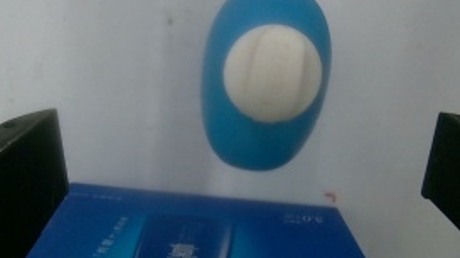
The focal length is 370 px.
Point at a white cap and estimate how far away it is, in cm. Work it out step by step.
Location: (273, 63)
Endpoints: (223, 74), (320, 74)
Size in pixels = 320 - 223 = 97 px
Actual size ~ 3.2 cm
Depth = focal length * actual size / size in pixels = 370 * 3.2 / 97 = 12.2 cm
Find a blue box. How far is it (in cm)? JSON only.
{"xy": [139, 250], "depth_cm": 23.4}
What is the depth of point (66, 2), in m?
0.310
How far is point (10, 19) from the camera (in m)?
0.317
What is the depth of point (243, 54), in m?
0.118
